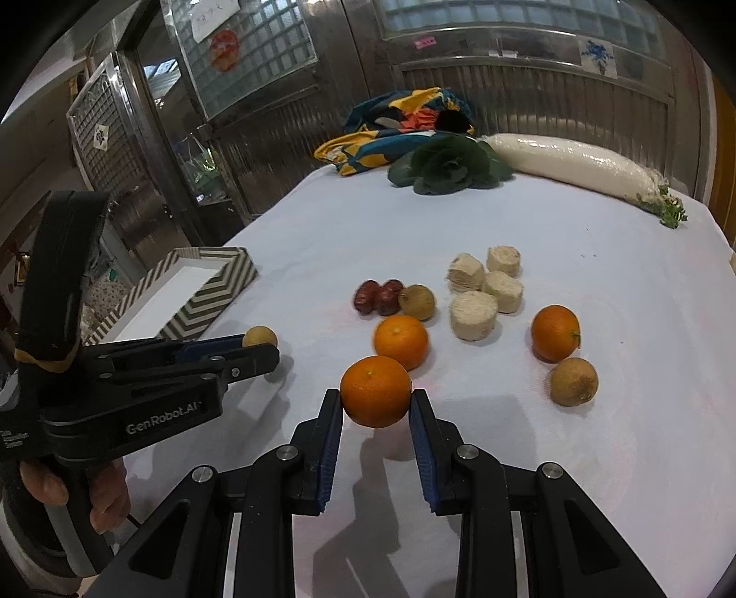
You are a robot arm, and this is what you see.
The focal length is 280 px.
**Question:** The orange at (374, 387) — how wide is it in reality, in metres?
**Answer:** The orange at (374, 387): about 0.030 metres.

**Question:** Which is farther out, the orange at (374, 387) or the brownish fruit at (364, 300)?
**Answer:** That's the brownish fruit.

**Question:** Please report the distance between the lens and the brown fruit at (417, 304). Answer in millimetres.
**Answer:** Maybe 186 millimetres.

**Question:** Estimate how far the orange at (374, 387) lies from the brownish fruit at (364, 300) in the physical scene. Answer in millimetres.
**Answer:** Approximately 102 millimetres.

